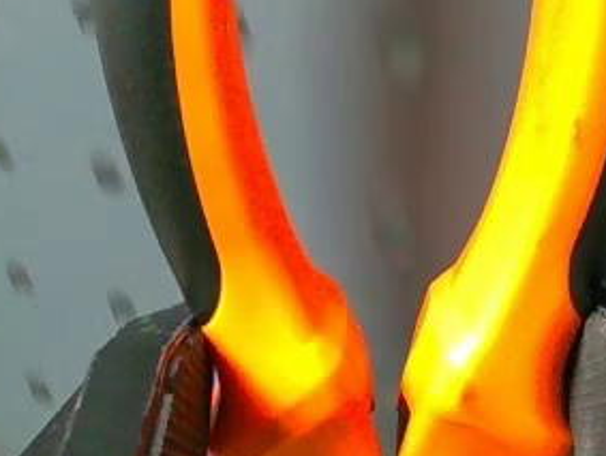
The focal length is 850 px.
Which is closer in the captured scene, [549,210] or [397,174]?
[549,210]

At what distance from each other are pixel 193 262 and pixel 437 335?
26 millimetres

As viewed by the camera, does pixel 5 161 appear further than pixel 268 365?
Yes

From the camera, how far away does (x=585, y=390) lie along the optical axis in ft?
0.278

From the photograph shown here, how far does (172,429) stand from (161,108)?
2.8cm

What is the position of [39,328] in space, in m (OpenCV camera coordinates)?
(-0.047, 0.018, 0.151)

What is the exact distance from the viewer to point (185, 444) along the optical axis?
0.250ft

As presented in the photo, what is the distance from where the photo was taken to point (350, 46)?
0.103m

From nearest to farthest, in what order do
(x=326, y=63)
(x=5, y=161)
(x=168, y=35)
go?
(x=168, y=35)
(x=326, y=63)
(x=5, y=161)

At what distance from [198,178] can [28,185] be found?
0.232ft

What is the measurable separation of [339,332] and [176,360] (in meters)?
0.017

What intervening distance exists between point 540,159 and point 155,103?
3.4 centimetres

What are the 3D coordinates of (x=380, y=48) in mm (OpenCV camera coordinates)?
(9, -21, 101)

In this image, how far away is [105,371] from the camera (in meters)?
0.077

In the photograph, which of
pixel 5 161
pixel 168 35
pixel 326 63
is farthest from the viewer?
pixel 5 161

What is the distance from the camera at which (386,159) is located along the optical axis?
0.106 meters

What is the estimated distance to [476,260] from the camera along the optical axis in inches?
3.24

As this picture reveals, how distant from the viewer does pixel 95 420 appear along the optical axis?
0.071 metres

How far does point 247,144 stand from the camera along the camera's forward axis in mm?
76

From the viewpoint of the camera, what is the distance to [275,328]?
83 millimetres

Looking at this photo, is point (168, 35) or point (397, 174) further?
point (397, 174)

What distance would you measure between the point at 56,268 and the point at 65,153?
22 mm

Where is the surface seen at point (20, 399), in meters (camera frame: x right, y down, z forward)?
(-0.056, 0.034, 0.164)
